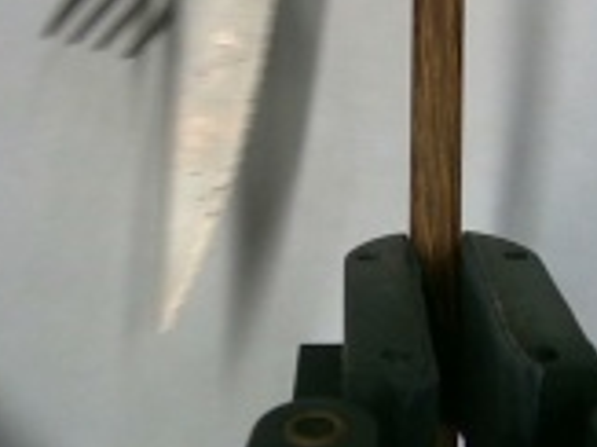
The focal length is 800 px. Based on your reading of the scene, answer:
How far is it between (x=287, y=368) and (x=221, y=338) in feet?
0.049

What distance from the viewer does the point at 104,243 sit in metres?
0.170

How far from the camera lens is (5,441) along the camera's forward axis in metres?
0.173

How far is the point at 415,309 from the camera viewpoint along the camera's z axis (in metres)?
0.085

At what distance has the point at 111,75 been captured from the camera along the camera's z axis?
0.170 metres

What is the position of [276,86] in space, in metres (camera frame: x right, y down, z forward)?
(-0.004, -0.028, 0.165)

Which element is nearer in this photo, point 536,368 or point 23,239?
point 536,368

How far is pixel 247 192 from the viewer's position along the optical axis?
0.542 feet

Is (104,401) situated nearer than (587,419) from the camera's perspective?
No

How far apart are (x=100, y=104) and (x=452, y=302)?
0.336ft

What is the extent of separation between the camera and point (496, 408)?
0.077m

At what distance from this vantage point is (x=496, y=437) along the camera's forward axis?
7.7 cm

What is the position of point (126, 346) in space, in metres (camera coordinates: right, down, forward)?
(-0.036, 0.026, 0.169)

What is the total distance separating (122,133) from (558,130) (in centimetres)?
8.9

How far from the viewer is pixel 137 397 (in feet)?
0.554

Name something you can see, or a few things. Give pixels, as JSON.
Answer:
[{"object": "wooden chopstick", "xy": [437, 27]}]
